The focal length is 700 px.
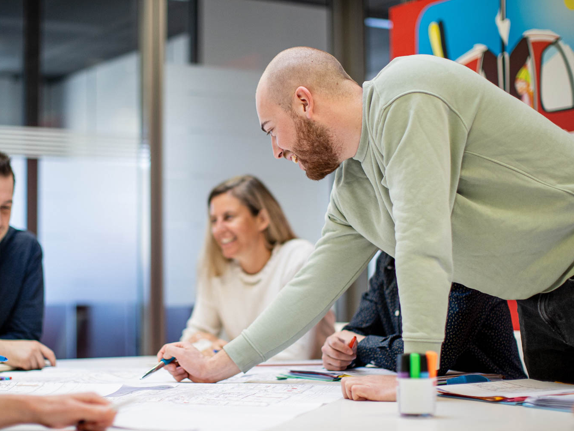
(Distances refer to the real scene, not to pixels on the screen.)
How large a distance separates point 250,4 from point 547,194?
11.0 feet

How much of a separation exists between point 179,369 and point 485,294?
0.88m

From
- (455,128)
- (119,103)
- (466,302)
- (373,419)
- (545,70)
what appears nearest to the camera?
(373,419)

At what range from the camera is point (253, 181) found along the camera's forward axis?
3308 mm

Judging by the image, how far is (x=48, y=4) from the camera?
4.04 metres

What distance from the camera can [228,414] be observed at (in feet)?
4.23

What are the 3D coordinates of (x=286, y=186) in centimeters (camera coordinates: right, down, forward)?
(0, -18, 448)

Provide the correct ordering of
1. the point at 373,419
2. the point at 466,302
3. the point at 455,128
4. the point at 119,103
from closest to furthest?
the point at 373,419 < the point at 455,128 < the point at 466,302 < the point at 119,103

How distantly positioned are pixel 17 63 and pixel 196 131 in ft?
3.60

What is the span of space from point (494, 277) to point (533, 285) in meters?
0.08

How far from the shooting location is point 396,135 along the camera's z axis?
144cm

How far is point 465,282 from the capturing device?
5.59 ft

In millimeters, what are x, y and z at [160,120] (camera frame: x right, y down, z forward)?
(-731, -550, 4031)

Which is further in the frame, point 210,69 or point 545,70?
point 210,69

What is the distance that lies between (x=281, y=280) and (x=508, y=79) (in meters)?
1.37

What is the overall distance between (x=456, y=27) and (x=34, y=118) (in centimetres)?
232

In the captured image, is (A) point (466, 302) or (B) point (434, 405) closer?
(B) point (434, 405)

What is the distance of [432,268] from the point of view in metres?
1.34

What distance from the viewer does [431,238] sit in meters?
1.35

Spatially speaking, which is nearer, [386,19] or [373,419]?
[373,419]

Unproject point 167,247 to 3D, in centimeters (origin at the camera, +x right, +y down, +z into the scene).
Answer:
(-70, 19, 413)

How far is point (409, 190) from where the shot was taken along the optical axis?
54.7 inches

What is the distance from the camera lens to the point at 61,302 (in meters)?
3.97
